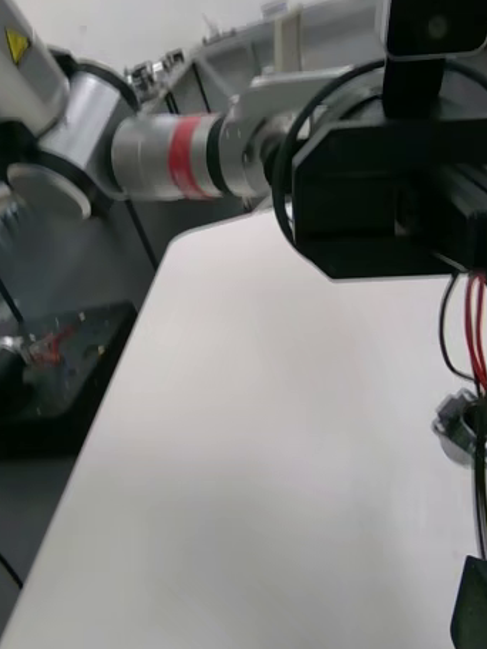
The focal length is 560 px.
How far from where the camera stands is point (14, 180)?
15.54 inches

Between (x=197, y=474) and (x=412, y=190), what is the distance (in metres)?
0.441

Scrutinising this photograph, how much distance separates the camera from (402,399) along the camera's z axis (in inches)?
23.45

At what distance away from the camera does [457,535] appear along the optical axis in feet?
1.492

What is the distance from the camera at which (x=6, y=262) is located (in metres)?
3.622

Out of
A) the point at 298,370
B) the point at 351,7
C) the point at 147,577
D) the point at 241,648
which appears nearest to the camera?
the point at 241,648

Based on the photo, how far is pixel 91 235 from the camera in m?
3.606

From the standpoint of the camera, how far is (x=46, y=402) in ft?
5.908

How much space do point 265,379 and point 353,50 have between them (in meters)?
4.301

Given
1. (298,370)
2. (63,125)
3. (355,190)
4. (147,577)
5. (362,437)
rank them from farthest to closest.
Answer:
1. (298,370)
2. (362,437)
3. (147,577)
4. (63,125)
5. (355,190)

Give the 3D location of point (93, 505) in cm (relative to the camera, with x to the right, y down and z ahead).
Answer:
(-16.2, 19.5, 60.1)

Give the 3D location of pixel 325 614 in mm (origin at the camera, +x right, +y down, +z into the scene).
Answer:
(61, 219, 434)

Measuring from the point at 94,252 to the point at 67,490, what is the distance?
283.5 centimetres

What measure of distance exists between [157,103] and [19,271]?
1.346 m

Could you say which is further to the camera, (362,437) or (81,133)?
(362,437)

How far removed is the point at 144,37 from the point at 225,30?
0.672 meters

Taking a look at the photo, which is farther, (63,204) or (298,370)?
(298,370)

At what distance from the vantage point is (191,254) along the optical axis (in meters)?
1.106

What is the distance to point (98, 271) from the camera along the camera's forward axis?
119.71 inches

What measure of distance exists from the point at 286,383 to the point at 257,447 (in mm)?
102

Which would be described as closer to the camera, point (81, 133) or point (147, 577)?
point (81, 133)

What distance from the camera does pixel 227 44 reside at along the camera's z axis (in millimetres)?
4242

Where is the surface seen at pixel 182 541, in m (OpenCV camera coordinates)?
(-0.057, 0.202, 0.527)
